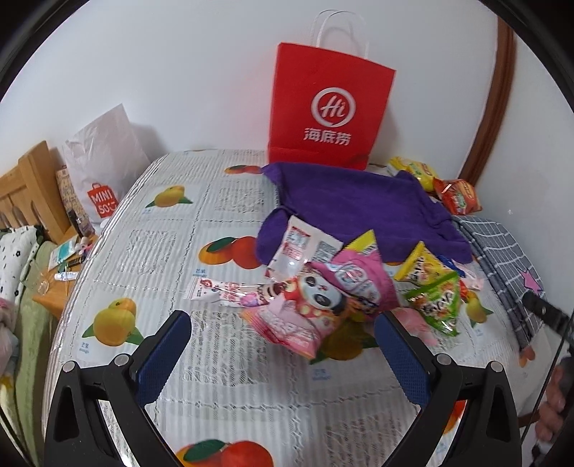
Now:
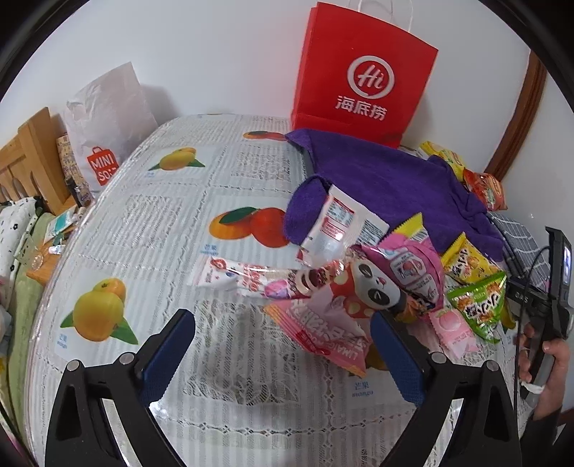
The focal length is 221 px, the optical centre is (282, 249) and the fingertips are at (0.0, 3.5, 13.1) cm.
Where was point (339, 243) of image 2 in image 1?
[298, 261]
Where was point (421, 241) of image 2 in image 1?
[368, 254]
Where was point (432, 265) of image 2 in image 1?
[374, 273]
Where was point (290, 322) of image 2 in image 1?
[259, 322]
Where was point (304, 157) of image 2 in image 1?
[277, 188]
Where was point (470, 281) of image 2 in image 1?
[426, 284]
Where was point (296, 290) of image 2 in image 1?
[263, 299]
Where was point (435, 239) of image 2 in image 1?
[390, 250]
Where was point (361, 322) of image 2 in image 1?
[312, 320]
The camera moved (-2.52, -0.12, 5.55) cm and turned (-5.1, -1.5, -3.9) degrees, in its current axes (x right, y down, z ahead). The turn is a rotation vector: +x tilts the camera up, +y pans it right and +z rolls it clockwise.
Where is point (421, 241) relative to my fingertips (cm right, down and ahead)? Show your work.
In image 1: (368, 254)
Lens distortion: too large to triangulate
Depth ≈ 17.0 cm
Right of the camera ≈ 12.5 cm
Down from the camera ≈ -0.7 cm
From the fingertips = (right, down, depth) − fingertips = (12.5, -0.7, 17.0) − (0.0, 3.5, 13.1) = (12.5, -4.2, 3.9) cm
If I closed now, would that point be between the fingertips? no
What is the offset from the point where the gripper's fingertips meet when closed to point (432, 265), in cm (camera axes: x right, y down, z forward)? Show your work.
In image 1: (374, 273)
Lens distortion: too large to triangulate
Depth ≈ 14.5 cm
Right of the camera ≈ 11.9 cm
Down from the camera ≈ 1.3 cm
From the fingertips = (right, down, depth) − fingertips = (11.9, 1.3, 14.5) − (0.0, 3.5, 13.1) = (11.9, -2.2, 1.4) cm
If I closed now, would that point be between the fingertips? no
